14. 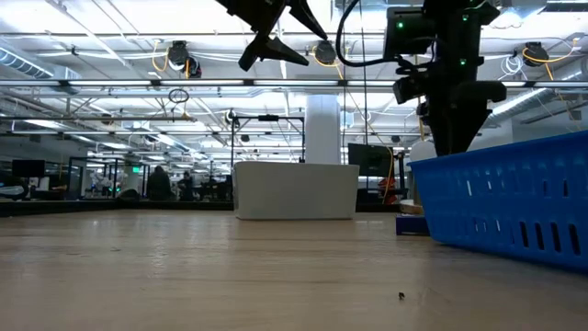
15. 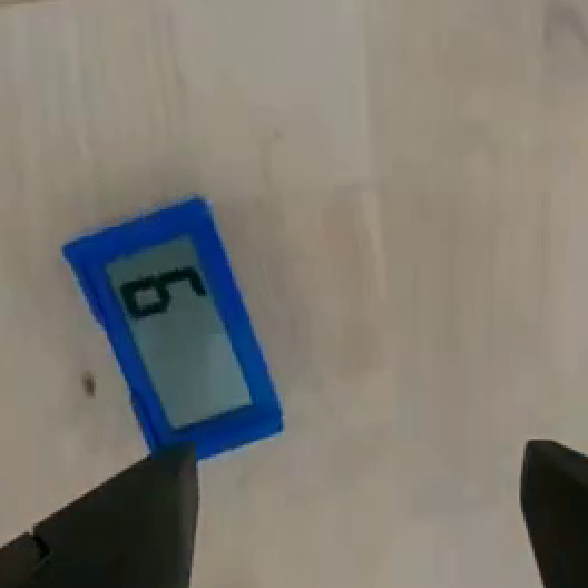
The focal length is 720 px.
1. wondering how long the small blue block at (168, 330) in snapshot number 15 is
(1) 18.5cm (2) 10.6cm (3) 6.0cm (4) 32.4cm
(3)
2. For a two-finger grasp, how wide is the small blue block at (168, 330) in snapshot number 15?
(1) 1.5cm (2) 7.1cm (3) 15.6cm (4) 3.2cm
(4)
